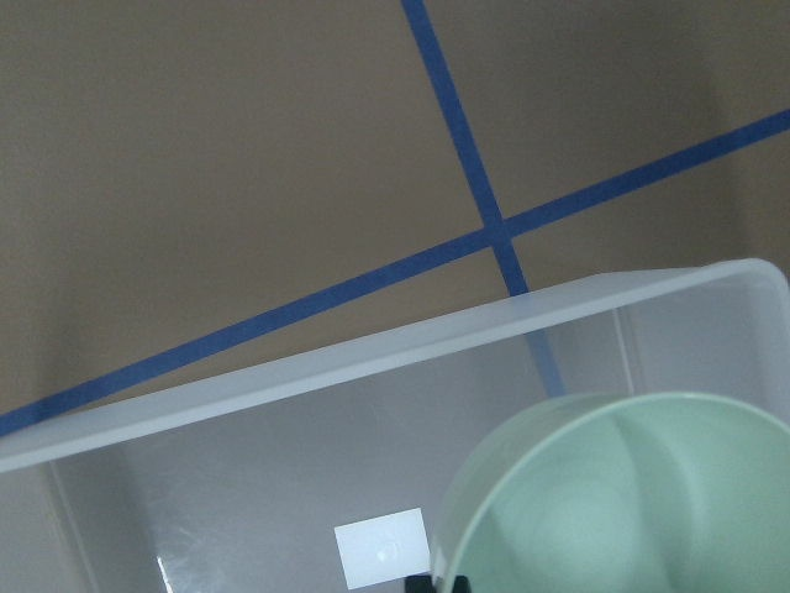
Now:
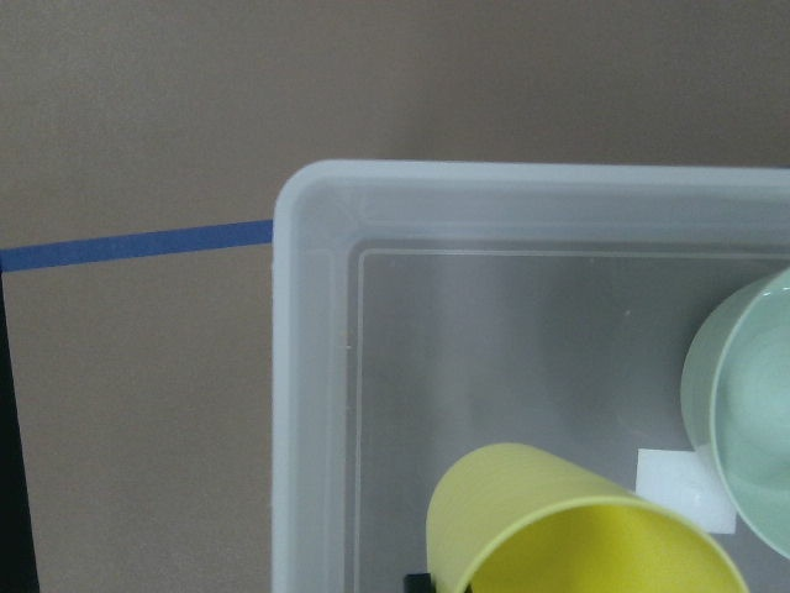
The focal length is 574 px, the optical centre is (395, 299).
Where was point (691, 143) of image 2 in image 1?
[300, 270]
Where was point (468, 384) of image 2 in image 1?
[171, 521]
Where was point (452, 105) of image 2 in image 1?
[80, 295]
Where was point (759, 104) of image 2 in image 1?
[350, 220]
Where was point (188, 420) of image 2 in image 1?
out of view
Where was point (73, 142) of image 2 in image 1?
out of view
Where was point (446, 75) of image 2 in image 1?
[66, 271]
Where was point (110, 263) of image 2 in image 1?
out of view
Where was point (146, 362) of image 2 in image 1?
out of view
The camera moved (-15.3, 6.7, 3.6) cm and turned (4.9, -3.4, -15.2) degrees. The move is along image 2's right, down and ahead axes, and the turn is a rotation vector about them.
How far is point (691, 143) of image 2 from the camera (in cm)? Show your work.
Same point in image 1: (300, 270)
Lens distortion: small
Without the rotation = (300, 270) rotated by (-4.9, 3.4, 15.2) degrees = (339, 299)
Shift in x = 339 − 691 = -352 px
Pixels from centre = 339 − 395 = -56 px
Depth = (focal length × move right − pixels from centre × move ahead) ÷ shift = (574 × (-15.3) − (-56) × 3.6) ÷ (-352) = (-8782.2 − (-201.6)) ÷ (-352) = -8580.6 ÷ (-352) = 24.4 cm
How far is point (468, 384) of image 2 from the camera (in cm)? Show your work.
Same point in image 1: (171, 521)
Lens distortion: small
Without the rotation = (171, 521) rotated by (-4.9, 3.4, 15.2) degrees = (146, 509)
Shift in x = 146 − 468 = -322 px
Pixels from centre = 146 − 395 = -249 px
Depth = (focal length × move right − pixels from centre × move ahead) ÷ shift = (574 × (-15.3) − (-249) × 3.6) ÷ (-322) = (-8782.2 − (-896.4)) ÷ (-322) = -7885.8 ÷ (-322) = 24.5 cm
